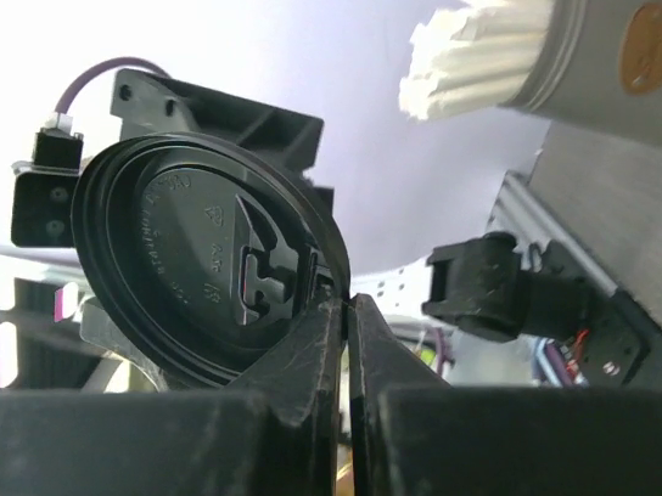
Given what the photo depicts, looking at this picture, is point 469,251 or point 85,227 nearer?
point 85,227

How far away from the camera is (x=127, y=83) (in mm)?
245

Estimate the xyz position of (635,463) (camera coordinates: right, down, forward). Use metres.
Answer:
(0.018, 0.013, 0.031)

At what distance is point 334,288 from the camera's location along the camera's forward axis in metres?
0.142

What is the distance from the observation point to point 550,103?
1.181ft

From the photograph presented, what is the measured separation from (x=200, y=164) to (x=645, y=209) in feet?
1.381

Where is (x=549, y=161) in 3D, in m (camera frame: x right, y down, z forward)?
(0.274, -0.109, 0.644)

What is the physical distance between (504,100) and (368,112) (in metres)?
0.371

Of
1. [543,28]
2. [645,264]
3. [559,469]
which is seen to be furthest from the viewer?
[645,264]

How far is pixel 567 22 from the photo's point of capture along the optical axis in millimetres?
324

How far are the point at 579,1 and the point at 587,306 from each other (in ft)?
0.878

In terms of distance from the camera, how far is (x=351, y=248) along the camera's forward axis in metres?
0.807

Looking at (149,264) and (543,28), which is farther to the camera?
(543,28)

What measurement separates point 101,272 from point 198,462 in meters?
0.154

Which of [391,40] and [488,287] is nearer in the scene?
[488,287]

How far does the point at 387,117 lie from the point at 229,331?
59.4cm

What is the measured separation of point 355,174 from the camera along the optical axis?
2.482 feet

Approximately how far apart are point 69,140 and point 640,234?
0.435m

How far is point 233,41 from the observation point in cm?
68.0

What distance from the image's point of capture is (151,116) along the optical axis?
0.791 ft

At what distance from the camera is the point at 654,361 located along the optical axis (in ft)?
1.271

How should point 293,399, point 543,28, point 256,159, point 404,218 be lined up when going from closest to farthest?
point 293,399
point 256,159
point 543,28
point 404,218

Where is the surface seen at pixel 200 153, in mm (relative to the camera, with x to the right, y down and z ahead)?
(-36, -26, 147)
